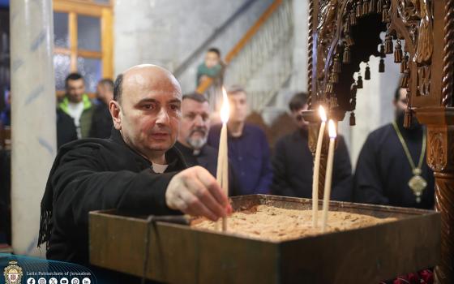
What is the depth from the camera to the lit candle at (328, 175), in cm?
142.1
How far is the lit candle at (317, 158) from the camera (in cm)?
150.2
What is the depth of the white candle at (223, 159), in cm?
140.9
